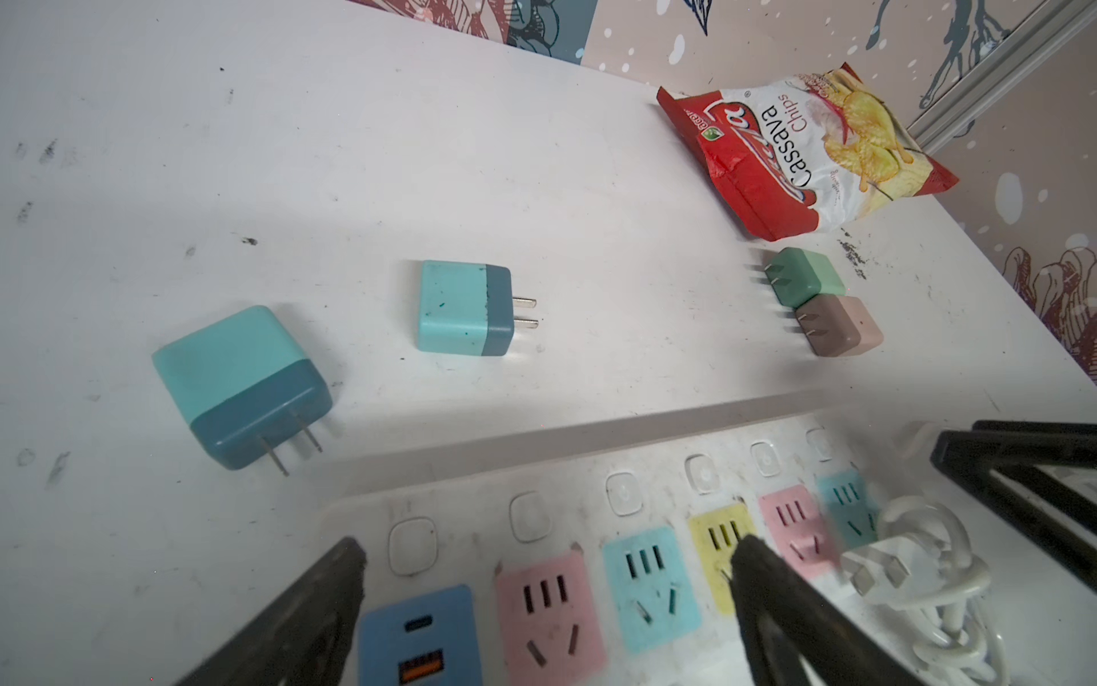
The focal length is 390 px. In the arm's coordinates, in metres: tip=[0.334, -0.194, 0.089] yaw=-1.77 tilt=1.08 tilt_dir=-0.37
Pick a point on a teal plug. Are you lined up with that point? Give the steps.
Teal plug: pixel (469, 308)
Going straight down, the gripper lands at: (496, 573)
Offset right in the picture ≈ -0.020 m
Offset up in the picture ≈ 0.103 m
Picture right, in the arm's axes = (cos(yaw), sin(yaw)) = (cos(-1.77), sin(-1.77)) = (-0.198, -0.980)
Picture up, in the arm's axes = (-sin(yaw), cos(yaw)) = (0.980, -0.198)
Move = offset right × picture right + offset up × picture up = -0.020 × (-0.198, -0.980) + 0.103 × (0.980, -0.198) = (0.105, -0.001) m
Target = tip + move = (0.334, -0.194) + (0.105, -0.001) = (0.439, -0.195) m
Length of the move = √(0.105² + (-0.001)²) = 0.105 m
Lined up (within 0.02 m)? 0.105 ≥ 0.02, so no
